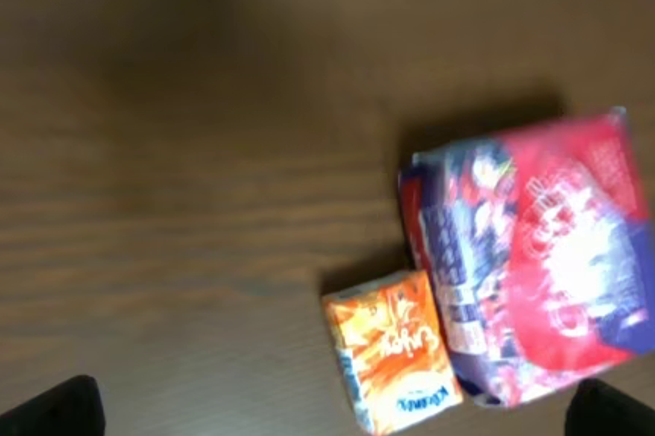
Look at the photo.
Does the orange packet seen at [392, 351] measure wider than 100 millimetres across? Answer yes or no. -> no
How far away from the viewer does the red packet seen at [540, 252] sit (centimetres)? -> 23.5 centimetres
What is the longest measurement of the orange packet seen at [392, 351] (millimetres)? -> 74 millimetres
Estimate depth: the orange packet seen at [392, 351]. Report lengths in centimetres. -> 24.4 centimetres
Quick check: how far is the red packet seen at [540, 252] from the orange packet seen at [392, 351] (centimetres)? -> 8.5 centimetres
